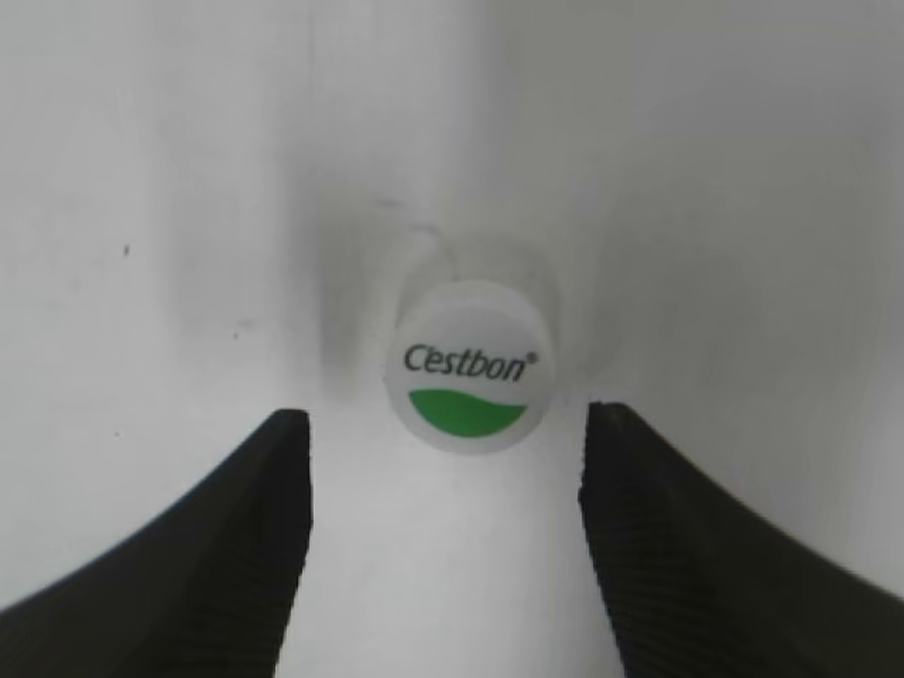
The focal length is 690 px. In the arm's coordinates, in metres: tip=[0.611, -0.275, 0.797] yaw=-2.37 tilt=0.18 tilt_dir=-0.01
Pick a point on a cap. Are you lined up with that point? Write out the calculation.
Cap: at (469, 360)
Where the gripper would land: (450, 451)
Offset right in the image ≈ 0.004 m
Offset up in the image ≈ 0.026 m
Image right, in the arm's axes = (cos(yaw), sin(yaw)) = (cos(-2.37), sin(-2.37)) = (-0.717, -0.697)
Image up, in the arm's axes = (-sin(yaw), cos(yaw)) = (0.697, -0.717)
Move = offset right * image right + offset up * image up = 0.004 * (-0.717, -0.697) + 0.026 * (0.697, -0.717) = (0.015, -0.021) m
Target = tip + move = (0.611, -0.275) + (0.015, -0.021) = (0.626, -0.296) m
Length of the move = sqrt(0.015^2 + (-0.021)^2) = 0.026 m
Lined up (within 0.02 m)? 0.026 >= 0.02, so no
